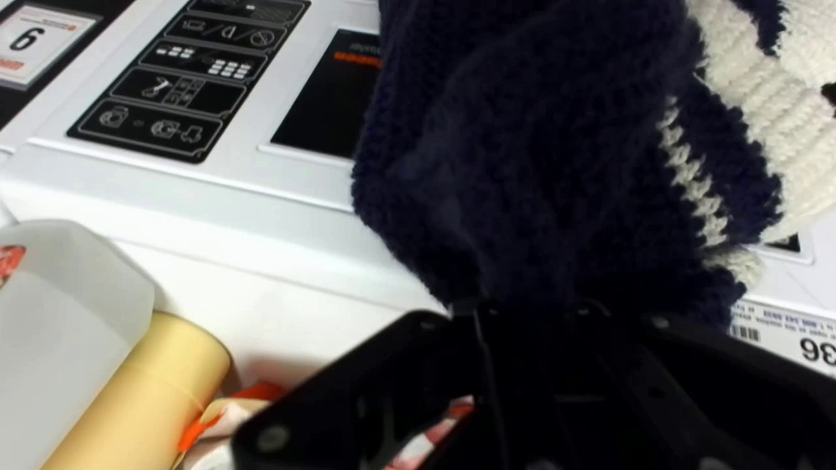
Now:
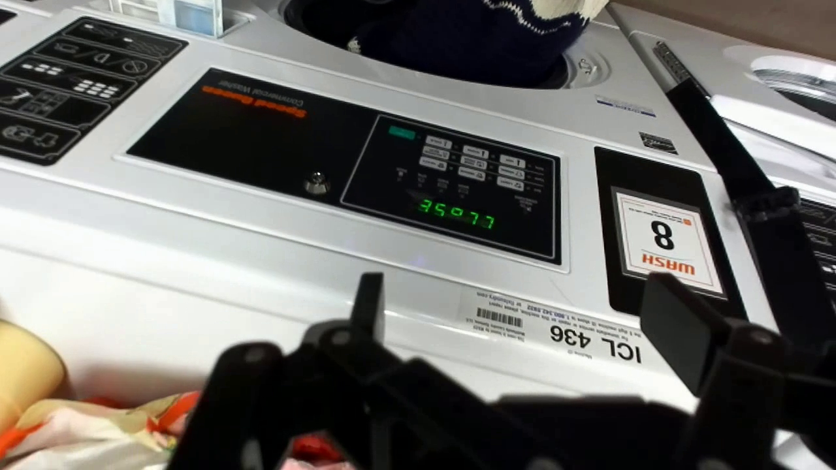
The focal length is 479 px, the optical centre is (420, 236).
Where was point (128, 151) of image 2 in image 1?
[272, 140]
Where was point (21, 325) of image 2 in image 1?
[188, 319]
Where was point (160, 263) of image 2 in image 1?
[322, 267]
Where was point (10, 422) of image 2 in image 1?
[192, 415]
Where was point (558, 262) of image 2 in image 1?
[795, 249]
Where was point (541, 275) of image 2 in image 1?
[777, 268]
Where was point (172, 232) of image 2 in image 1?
[331, 232]
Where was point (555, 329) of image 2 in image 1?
[806, 343]
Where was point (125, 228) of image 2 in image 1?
[283, 230]
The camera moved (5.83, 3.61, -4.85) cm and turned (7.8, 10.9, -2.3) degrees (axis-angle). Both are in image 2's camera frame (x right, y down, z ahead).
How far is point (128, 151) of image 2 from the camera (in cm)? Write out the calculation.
Same point in image 1: (272, 140)
Lens distortion: small
Without the rotation = (272, 140) rotated by (-7.8, -10.9, 2.3) degrees = (172, 194)
Disparity in x = 172 − 128 = 44 px
Pixels from centre = 172 − 420 = -248 px
Depth = (focal length × move right − pixels from centre × move ahead) / disparity = (479 × 5.83 − (-248) × (-4.85)) / 44 = (2792.57 − 1202.8) / 44 = 1589.77 / 44 = 36.1 cm
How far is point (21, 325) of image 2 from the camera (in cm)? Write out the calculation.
Same point in image 1: (188, 319)
Lens distortion: small
Without the rotation = (188, 319) rotated by (-7.8, -10.9, 2.3) degrees = (46, 391)
Disparity in y = 391 − 325 = 66 px
Pixels from centre = 391 − 236 = 155 px
Depth = (focal length × move down − pixels from centre × move ahead) / disparity = (479 × 3.61 − 155 × (-4.85)) / 66 = (1729.19 − (-751.75)) / 66 = 2480.94 / 66 = 37.6 cm
